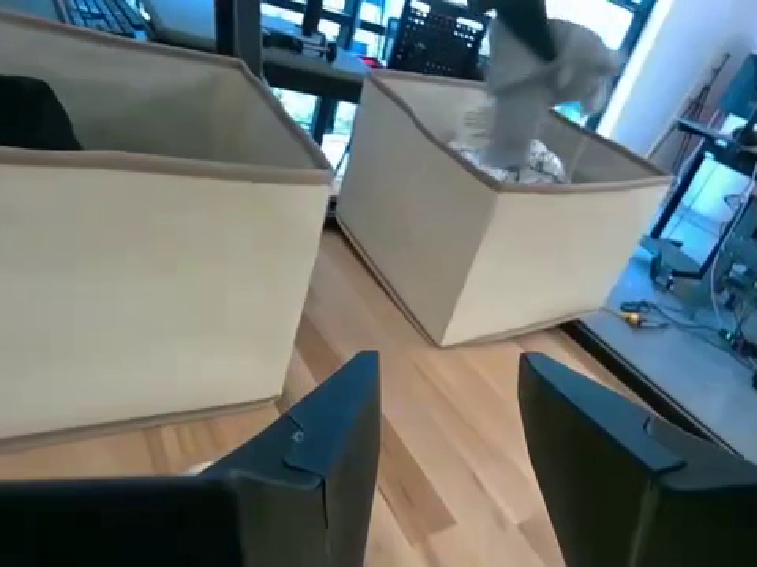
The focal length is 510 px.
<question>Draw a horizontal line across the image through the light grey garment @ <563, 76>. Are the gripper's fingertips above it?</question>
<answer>No.</answer>
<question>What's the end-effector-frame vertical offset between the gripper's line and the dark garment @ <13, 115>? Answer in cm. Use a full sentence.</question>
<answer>In the eye-in-hand camera, the up/down gap between the gripper's aim and the dark garment @ <13, 115> is 4.3 cm up.</answer>
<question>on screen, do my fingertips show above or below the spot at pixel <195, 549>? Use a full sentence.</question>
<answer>The fingertips appear above the spot at pixel <195, 549> in the picture.</answer>
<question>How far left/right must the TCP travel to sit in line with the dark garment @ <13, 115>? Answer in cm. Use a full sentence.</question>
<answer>The sideways correction needed to align the end effector with the dark garment @ <13, 115> is 28.8 cm left.</answer>
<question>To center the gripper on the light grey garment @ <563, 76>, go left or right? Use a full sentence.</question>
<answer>From the hand's current position, the light grey garment @ <563, 76> is to the right.</answer>
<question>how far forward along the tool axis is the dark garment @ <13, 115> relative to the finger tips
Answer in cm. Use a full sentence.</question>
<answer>Depth-wise, along the approach, the dark garment @ <13, 115> lies in front of the fingers by 27.4 cm.</answer>
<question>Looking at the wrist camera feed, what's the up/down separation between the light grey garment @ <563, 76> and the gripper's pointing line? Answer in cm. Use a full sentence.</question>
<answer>From the hand camera's perspective, the light grey garment @ <563, 76> is offset from the gripper centerline by 7.1 cm up.</answer>
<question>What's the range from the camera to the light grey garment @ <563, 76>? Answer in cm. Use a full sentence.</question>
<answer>The distance from the camera to the light grey garment @ <563, 76> is 44.0 cm.</answer>
